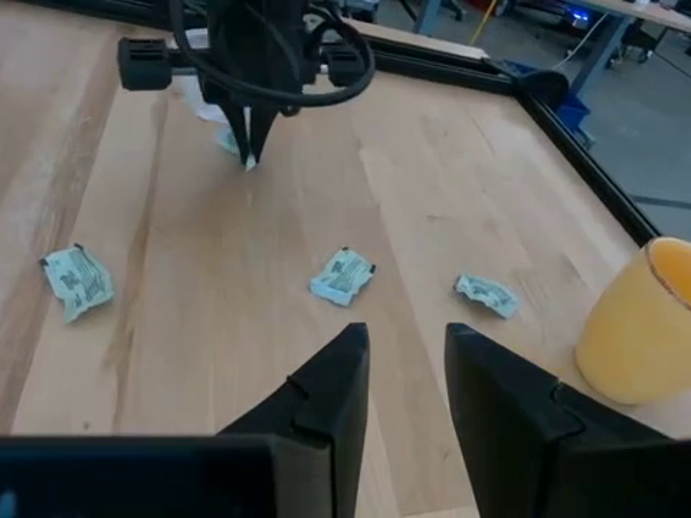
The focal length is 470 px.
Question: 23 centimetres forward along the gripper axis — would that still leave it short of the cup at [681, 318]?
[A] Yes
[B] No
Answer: B

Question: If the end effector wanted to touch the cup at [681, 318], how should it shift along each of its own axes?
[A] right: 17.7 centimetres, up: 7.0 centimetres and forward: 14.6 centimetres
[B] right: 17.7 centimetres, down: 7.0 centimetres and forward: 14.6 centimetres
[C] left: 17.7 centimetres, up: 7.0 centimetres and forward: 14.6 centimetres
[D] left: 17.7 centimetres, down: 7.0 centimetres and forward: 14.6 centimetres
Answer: B

